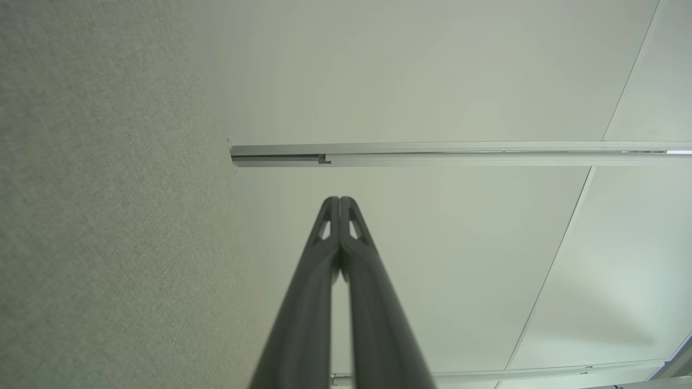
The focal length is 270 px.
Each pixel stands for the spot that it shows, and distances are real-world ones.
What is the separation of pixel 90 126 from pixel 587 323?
1.425 metres

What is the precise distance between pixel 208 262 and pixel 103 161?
0.560ft

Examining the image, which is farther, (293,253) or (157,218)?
(293,253)

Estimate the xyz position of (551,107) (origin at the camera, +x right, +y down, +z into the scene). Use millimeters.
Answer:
(519, -203, 645)

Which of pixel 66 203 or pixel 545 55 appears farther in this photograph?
pixel 545 55

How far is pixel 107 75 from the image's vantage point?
0.177 m

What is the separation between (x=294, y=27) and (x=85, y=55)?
0.501 metres

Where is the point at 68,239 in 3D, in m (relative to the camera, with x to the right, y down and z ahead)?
(-0.162, 0.030, 0.148)

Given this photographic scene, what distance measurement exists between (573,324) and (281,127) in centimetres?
123.5

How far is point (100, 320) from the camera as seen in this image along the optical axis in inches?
6.54

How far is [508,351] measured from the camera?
103.8 cm

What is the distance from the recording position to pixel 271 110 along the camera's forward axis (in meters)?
0.657

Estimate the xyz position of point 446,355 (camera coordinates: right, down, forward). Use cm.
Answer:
(41.1, 67.6, 104.6)

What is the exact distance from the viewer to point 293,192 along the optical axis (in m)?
0.757

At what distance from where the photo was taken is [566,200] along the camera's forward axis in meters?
0.736

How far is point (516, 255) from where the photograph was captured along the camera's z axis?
0.820 meters

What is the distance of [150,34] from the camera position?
22.1 centimetres

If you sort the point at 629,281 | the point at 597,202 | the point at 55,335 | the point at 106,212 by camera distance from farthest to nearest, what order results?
the point at 629,281 > the point at 597,202 > the point at 106,212 > the point at 55,335

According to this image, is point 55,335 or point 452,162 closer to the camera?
point 55,335

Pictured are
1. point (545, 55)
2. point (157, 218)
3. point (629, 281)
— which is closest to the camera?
point (157, 218)

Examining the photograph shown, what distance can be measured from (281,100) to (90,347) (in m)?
0.582

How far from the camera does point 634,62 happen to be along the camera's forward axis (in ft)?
1.931

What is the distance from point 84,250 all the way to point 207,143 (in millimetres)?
185
